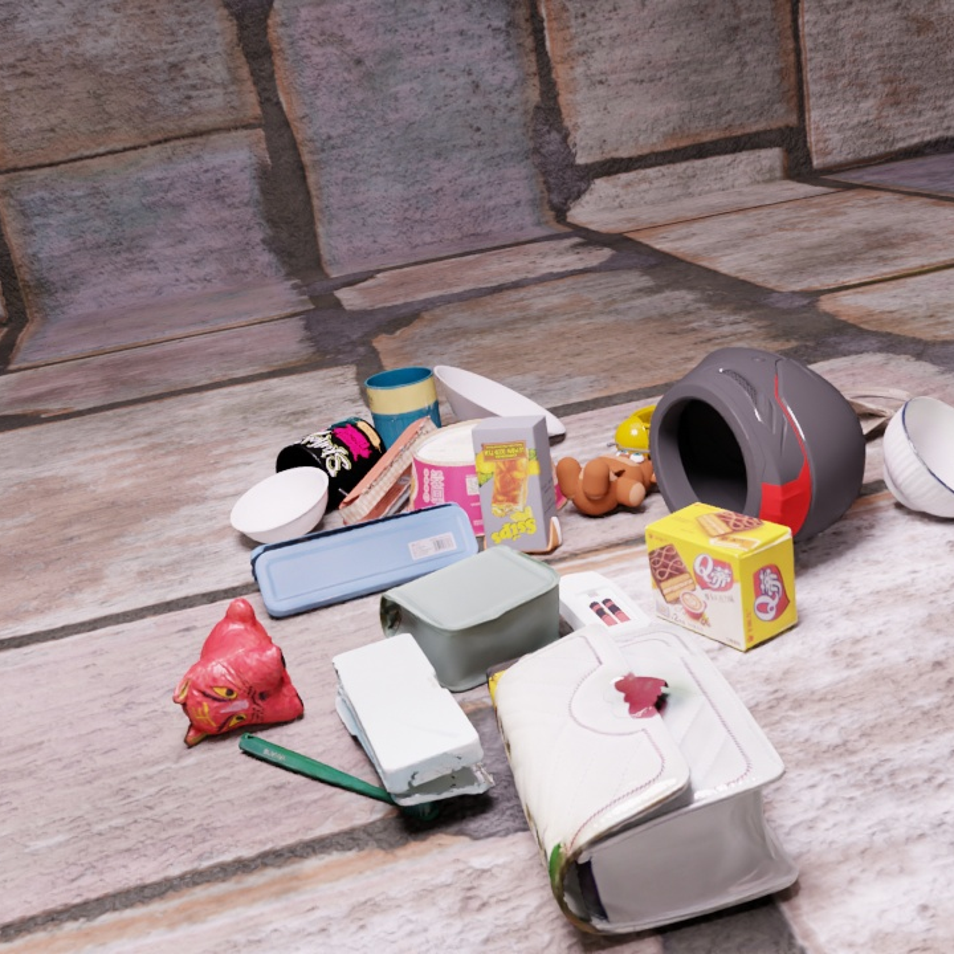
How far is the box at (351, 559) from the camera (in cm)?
115.3
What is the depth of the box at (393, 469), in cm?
132.8
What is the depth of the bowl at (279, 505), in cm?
129.1
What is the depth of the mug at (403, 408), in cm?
147.2
